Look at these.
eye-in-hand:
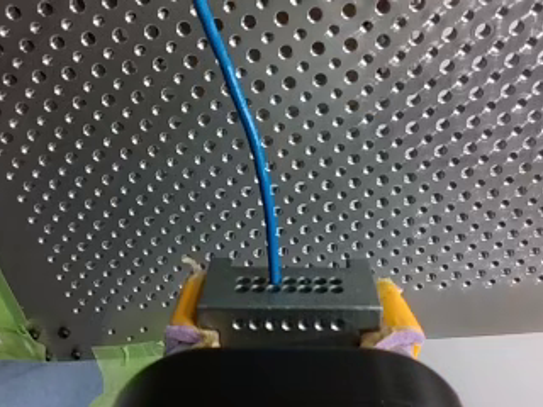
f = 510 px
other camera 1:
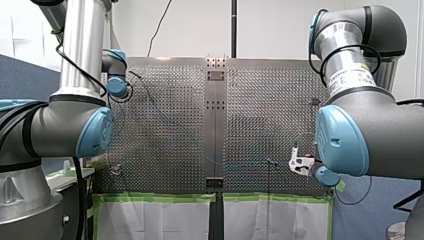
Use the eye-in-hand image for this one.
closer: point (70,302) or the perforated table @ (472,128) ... the perforated table @ (472,128)
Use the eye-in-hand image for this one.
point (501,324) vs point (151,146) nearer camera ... point (151,146)
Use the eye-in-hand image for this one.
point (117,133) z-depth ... 35.9 cm
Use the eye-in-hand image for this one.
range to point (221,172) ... 37.5 cm
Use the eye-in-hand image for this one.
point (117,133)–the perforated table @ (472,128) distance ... 24.4 cm
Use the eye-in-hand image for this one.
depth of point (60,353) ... 49.3 cm
